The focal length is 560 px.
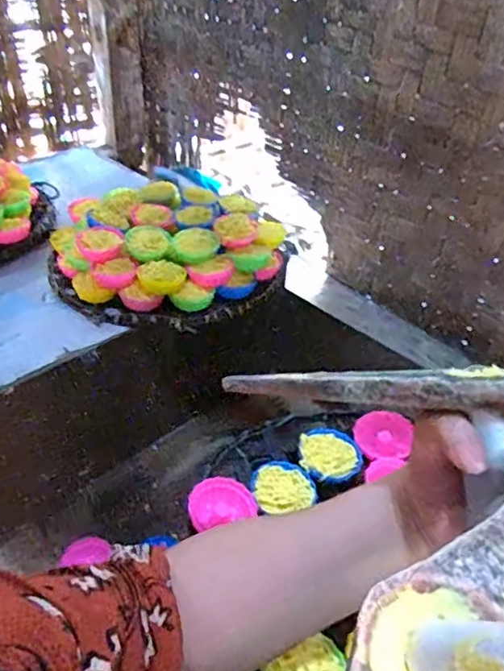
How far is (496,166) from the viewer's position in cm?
76.7

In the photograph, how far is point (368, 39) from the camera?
842 millimetres

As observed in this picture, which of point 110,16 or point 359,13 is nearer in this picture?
point 359,13

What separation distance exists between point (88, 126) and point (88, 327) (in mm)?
906

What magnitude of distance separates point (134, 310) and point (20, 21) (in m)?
0.884

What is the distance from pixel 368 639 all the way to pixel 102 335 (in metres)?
0.505

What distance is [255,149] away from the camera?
1.535 m

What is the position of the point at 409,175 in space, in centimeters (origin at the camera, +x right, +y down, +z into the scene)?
(24.1, -25.1, 88.0)

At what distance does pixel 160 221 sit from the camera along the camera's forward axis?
2.533 ft

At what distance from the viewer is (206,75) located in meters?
1.176

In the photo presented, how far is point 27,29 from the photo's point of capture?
118.0 cm

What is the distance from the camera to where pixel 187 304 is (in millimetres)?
710

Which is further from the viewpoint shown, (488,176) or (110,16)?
(110,16)

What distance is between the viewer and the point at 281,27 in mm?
975

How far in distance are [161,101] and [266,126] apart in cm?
35.3

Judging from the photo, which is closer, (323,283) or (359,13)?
(359,13)

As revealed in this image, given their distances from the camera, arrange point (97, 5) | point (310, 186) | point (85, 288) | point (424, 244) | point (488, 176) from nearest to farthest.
point (85, 288)
point (488, 176)
point (424, 244)
point (310, 186)
point (97, 5)

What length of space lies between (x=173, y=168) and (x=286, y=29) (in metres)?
0.525

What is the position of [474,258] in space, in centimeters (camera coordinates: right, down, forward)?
(33.0, -11.8, 86.9)

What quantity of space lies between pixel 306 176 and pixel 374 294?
0.261 meters

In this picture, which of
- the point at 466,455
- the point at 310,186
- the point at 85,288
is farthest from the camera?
the point at 310,186

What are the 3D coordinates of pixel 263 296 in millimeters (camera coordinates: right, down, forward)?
(14, -56, 766)

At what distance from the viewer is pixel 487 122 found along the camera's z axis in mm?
750
